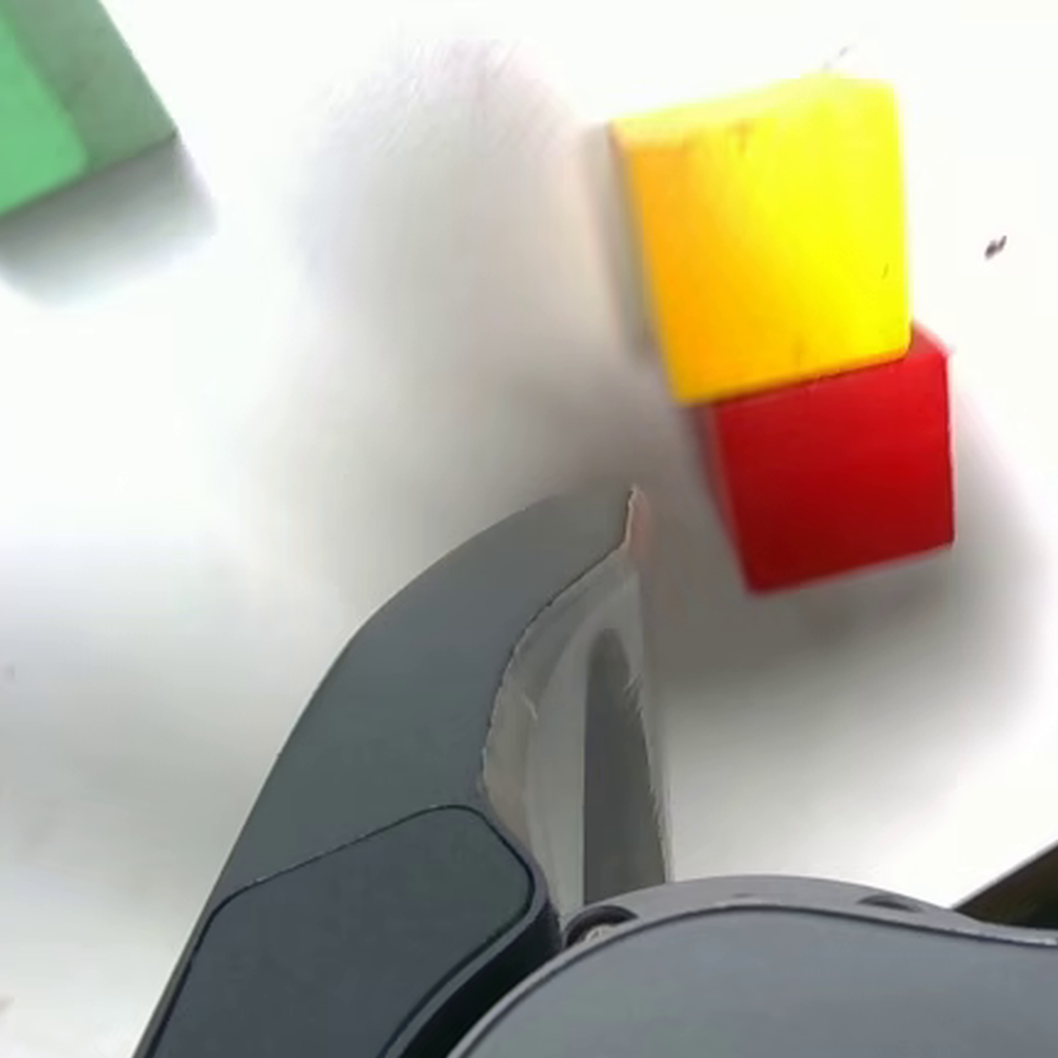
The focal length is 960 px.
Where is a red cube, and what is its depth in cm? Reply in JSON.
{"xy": [835, 470], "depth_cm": 16.1}
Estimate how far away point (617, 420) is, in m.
0.200
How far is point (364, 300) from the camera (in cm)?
18.2
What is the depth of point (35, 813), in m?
0.236
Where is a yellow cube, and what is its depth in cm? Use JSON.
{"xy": [767, 236], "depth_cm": 14.0}
